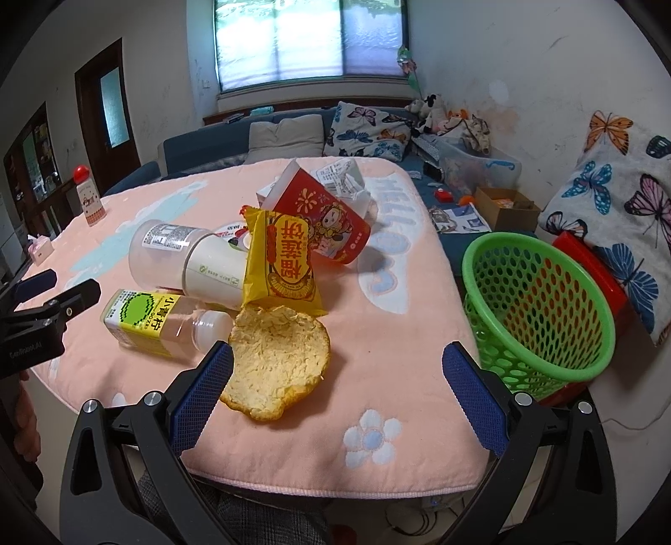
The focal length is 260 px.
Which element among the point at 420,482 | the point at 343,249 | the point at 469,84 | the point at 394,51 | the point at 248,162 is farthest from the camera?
the point at 394,51

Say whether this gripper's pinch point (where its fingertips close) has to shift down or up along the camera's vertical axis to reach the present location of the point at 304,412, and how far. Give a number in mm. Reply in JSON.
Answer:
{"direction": "down", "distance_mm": 71}

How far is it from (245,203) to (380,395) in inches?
16.35

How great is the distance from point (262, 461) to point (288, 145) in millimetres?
1946

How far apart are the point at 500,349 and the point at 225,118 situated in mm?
2638

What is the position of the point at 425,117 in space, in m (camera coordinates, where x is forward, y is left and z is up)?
(1.628, -0.656, 1.156)

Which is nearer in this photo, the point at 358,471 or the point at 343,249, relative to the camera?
the point at 358,471

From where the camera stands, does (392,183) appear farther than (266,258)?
Yes

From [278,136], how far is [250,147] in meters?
0.247

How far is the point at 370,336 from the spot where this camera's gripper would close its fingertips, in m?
0.105

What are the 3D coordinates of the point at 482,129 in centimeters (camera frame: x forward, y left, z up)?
(114.1, -82.0, 80.0)

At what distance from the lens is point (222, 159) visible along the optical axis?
186.7 centimetres

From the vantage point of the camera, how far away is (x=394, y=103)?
6.492 feet

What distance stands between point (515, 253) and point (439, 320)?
25.8 centimetres

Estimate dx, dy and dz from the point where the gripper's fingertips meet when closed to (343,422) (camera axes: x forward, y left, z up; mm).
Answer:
(38, -3, -76)

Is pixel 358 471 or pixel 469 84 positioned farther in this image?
pixel 469 84

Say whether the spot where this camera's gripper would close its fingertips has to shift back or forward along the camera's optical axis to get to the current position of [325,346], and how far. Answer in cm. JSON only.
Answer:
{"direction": "forward", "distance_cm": 6.1}

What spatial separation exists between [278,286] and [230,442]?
13.4cm

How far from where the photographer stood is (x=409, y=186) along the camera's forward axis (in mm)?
507

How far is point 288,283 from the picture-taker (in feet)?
0.711

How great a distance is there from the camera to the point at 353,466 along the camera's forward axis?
14.2 cm

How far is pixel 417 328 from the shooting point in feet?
0.761

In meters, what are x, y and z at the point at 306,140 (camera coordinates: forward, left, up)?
(1.751, 0.237, 0.967)

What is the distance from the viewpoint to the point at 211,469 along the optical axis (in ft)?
0.437

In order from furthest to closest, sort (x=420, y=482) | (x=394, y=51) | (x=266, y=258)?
(x=394, y=51)
(x=266, y=258)
(x=420, y=482)

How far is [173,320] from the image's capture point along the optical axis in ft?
0.623

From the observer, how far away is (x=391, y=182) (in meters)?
0.514
